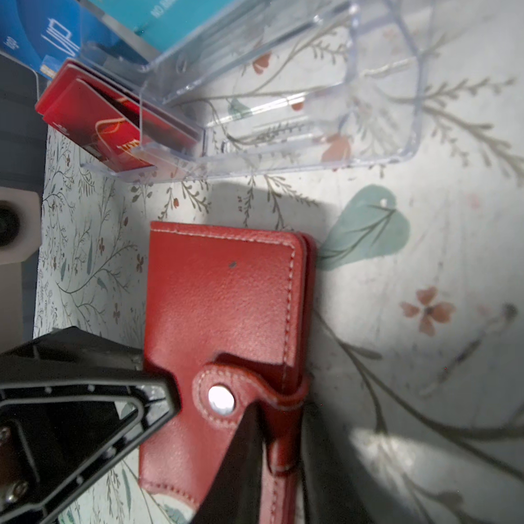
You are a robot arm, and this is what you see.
- Which do the jaws come closer to, the red card holder @ (232, 281) or the pale teal credit card @ (162, 11)? Use a full sentence.
- In the comparison of the red card holder @ (232, 281) and the pale teal credit card @ (162, 11), the gripper's nearest is the red card holder.
